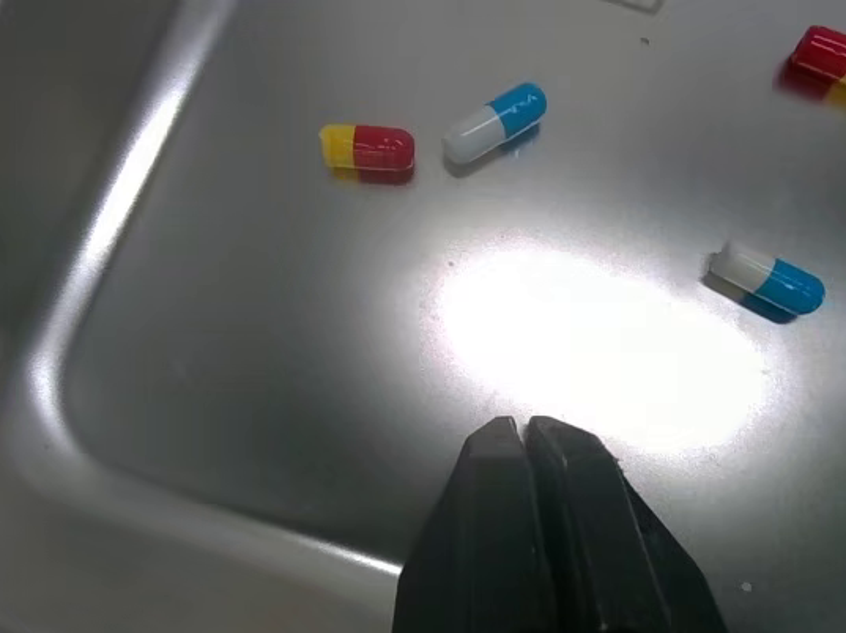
To help someone find the blue-white capsule near (503, 118), should I tell them to look left of the red-yellow capsule near (827, 54) in the image?

yes

With the camera turned upside down around its lens axis, which side of the blue-white capsule near (503, 118) would the red-yellow capsule near (827, 54) be on, left or right?

left

